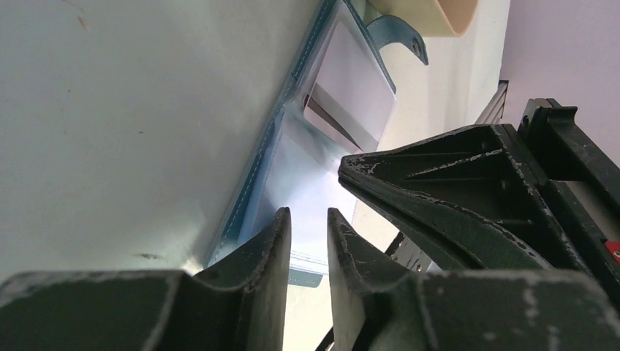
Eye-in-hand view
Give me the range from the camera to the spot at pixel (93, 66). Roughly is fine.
Its depth is about 9 cm.
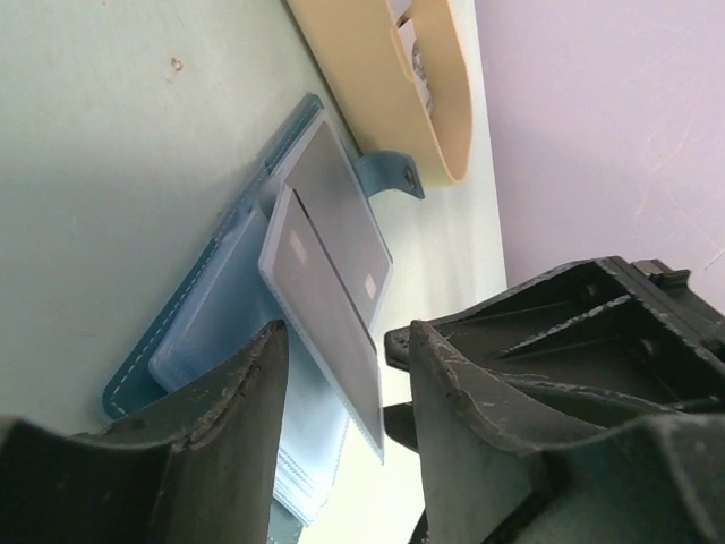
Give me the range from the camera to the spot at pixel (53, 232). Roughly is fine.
Its depth is about 11 cm.
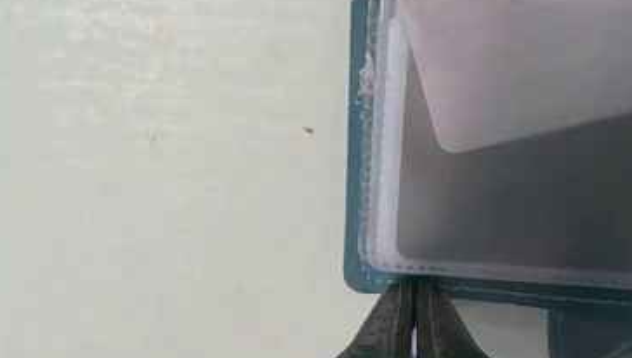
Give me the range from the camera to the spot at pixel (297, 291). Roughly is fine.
Its depth is about 15 cm.
